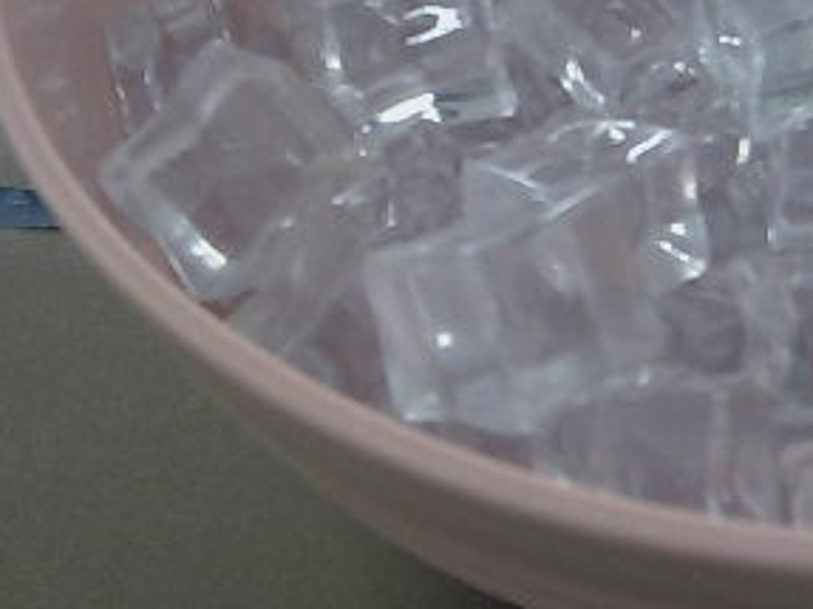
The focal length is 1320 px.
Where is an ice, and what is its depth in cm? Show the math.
Position in the image: (213, 177)
Edges: (159, 243), (303, 83)
Span in the image = sqrt((303 - 159)^2 + (243 - 83)^2) = 215 px
True span: about 2.8 cm
Depth = focal length * true span / span in the image = 1320 * 2.8 / 215 = 17.2 cm
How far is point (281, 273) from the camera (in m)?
0.157
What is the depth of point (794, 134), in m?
0.169
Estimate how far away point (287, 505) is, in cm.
21.2
